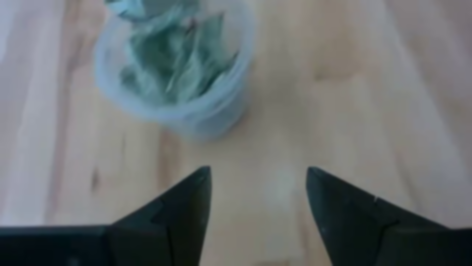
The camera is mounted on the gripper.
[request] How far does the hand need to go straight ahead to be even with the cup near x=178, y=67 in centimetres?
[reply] 6.7
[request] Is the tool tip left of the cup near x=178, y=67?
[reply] nope
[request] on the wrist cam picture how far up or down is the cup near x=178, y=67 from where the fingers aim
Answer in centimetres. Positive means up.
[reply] 4.4
